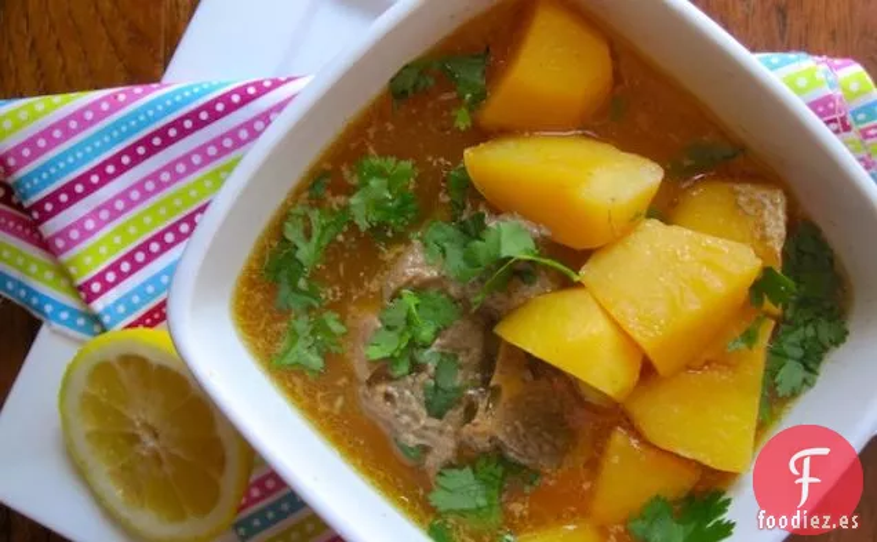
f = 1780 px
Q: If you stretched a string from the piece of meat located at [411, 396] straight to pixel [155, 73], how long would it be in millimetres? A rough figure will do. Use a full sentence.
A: From the piece of meat located at [411, 396] to pixel [155, 73] it is 140 millimeters.
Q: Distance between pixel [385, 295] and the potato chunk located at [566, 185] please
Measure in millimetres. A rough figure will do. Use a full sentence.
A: The potato chunk located at [566, 185] lies at a distance from pixel [385, 295] of about 66 millimeters.
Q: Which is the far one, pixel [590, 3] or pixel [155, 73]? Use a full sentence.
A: Of pixel [590, 3] and pixel [155, 73], the one sitting further away is pixel [155, 73].
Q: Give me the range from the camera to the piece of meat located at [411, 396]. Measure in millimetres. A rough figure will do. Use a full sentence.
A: From the viewpoint of this photo, the piece of meat located at [411, 396] is 498 millimeters away.
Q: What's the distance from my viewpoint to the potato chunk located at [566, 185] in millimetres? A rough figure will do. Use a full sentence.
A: The potato chunk located at [566, 185] lies at roughly 466 millimeters from the camera.
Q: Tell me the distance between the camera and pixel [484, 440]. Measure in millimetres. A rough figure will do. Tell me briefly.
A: Pixel [484, 440] lies at roughly 497 millimeters from the camera.
